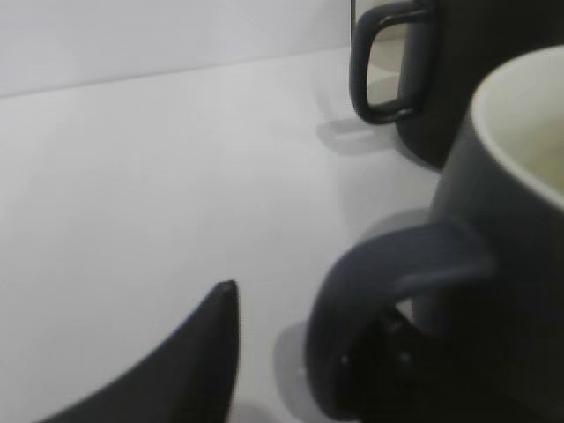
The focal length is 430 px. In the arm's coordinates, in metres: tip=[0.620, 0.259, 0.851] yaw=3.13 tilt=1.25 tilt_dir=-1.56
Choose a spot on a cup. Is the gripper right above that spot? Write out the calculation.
Cup: pixel (501, 220)
Going straight down, the gripper lands at: (297, 376)
Offset right in the picture ≈ 0.042 m
Offset up in the picture ≈ -0.008 m, ignoring height (the point only appears above the landing spot because of the viewpoint)
Picture right, in the arm's axes = (cos(yaw), sin(yaw)) = (cos(3.13), sin(3.13)) = (-1.000, 0.012)
Picture up, in the arm's axes = (-sin(yaw), cos(yaw)) = (-0.012, -1.000)
Move = offset right * picture right + offset up * picture up = 0.042 * (-1.000, 0.012) + (-0.008) * (-0.012, -1.000) = (-0.042, 0.009) m
Goal = tip + move = (0.620, 0.259) + (-0.042, 0.009) = (0.578, 0.268) m
Distance to move = sqrt((-0.042)^2 + 0.009^2) = 0.043 m
Lined up (within 0.02 m)? 0.043 >= 0.02, so no
